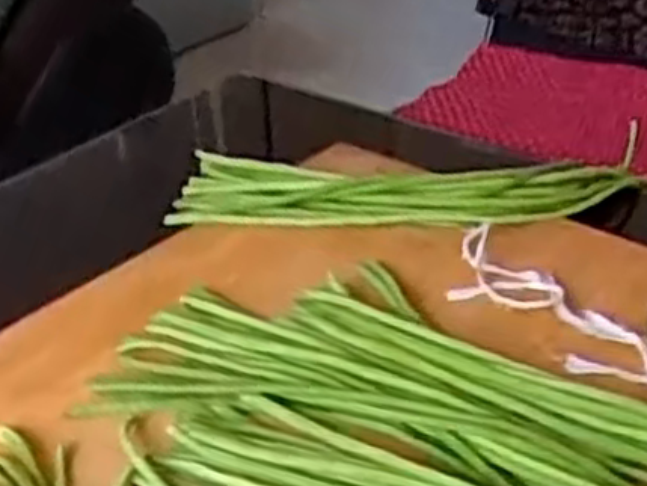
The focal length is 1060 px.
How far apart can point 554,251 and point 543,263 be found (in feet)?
0.058

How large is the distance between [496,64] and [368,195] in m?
0.727

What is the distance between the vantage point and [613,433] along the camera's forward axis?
585mm

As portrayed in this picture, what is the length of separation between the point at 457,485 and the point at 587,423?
0.096 metres

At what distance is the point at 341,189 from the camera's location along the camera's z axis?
0.818 meters

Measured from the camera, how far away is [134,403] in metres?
0.622

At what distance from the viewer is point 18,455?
1.931 ft

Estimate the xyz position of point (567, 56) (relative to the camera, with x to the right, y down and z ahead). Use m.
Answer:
(0.348, -0.265, 1.497)

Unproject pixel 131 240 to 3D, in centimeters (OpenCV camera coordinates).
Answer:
(-20.5, -0.2, 113.6)

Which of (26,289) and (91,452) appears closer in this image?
(91,452)

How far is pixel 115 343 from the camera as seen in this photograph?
675 mm

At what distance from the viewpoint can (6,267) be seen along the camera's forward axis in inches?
42.79

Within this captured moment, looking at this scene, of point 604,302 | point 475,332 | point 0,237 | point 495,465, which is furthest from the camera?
point 0,237

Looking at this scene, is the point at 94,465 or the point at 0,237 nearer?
the point at 94,465

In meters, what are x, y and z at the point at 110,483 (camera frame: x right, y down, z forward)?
(-0.114, 0.129, 0.570)

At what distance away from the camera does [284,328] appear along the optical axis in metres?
0.669

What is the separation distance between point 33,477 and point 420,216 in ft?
1.173

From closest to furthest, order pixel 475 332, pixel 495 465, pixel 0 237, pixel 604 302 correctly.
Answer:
pixel 495 465, pixel 475 332, pixel 604 302, pixel 0 237

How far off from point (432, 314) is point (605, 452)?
164mm

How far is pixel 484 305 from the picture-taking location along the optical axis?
0.708m

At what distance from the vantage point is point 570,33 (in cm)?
153.7

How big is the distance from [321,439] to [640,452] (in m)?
0.173

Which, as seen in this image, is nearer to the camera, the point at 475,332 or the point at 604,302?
the point at 475,332
